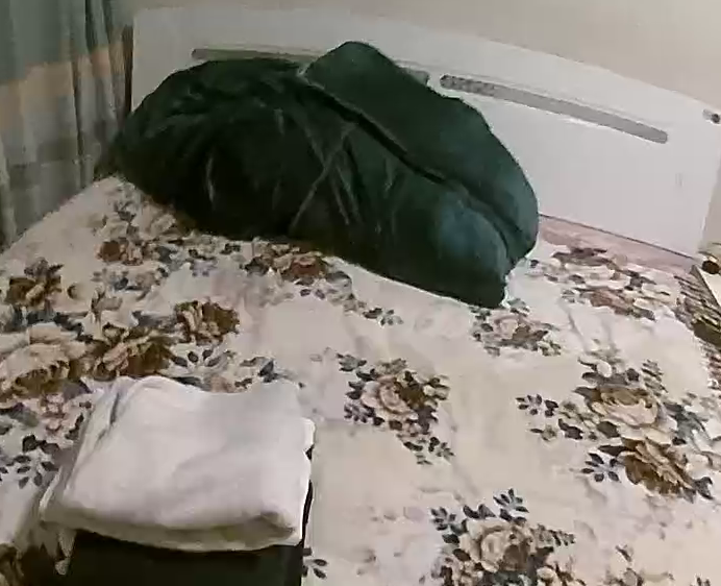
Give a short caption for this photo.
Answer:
Bedroom scene with items on a bed
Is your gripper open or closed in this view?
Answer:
Can't tell; gripper not visible
how much farther is point <449, 76> compared to point <553, 436>
Answer in m.
Answer:
0.77 metres.
What depth would a depth sensor at the camera report for point <540, 368>, in m?
Answer:
1.19 metres.
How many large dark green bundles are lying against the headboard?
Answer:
One
Tell me whether the folded white garment at <192, 459> is closer to the camera than the white headboard at <593, 125>.
Answer:
Yes.
What's the z-distance of point <144, 147> from the camera, in m?
Answer:
1.59 metres.
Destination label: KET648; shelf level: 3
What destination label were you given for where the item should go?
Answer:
The destination label is KET648.
